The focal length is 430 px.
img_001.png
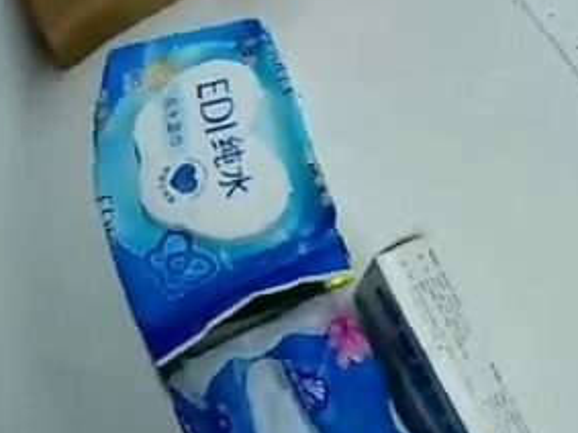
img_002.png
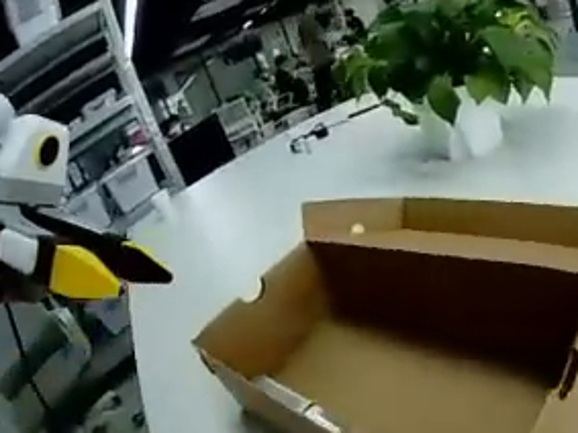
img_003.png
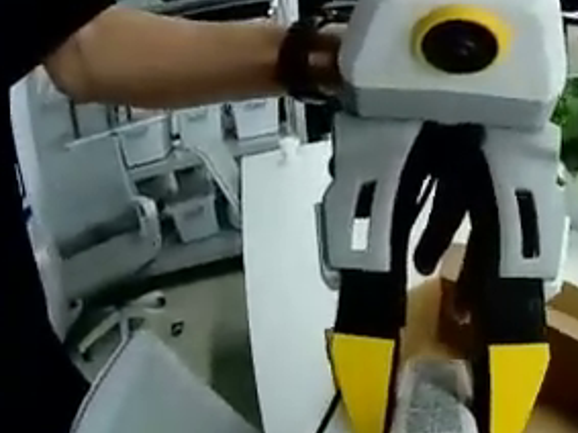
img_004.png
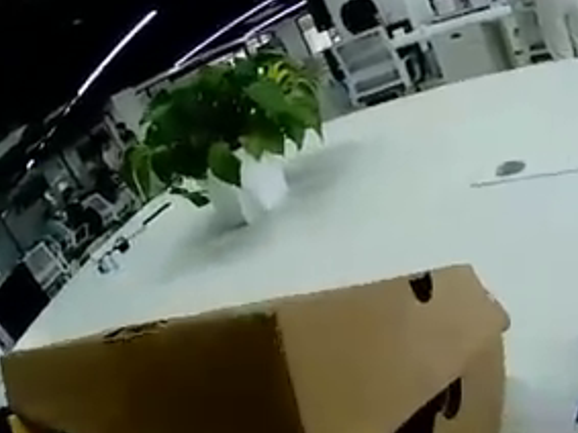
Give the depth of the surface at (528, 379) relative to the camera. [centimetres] 22.0
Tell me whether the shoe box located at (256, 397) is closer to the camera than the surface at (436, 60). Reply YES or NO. YES
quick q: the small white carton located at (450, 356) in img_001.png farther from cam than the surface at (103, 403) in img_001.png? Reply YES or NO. NO
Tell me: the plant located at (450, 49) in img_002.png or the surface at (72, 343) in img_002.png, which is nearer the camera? plant located at (450, 49) in img_002.png
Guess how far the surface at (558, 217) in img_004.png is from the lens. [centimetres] 33.8
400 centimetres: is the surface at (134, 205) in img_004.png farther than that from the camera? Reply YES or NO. YES
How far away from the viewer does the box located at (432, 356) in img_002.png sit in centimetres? 32.6
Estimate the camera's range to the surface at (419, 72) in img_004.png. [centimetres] 333.8
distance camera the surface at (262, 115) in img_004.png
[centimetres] 69.0
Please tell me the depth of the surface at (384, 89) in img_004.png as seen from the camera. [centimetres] 318.8
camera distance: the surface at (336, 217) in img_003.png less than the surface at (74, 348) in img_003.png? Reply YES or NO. YES
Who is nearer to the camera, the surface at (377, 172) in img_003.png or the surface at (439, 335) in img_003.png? surface at (377, 172) in img_003.png
